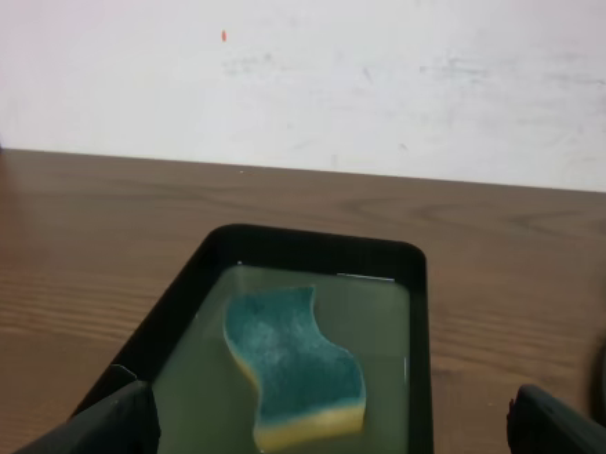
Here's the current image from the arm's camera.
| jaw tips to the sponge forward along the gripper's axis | 0.142 m |
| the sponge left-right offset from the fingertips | Left 0.020 m |
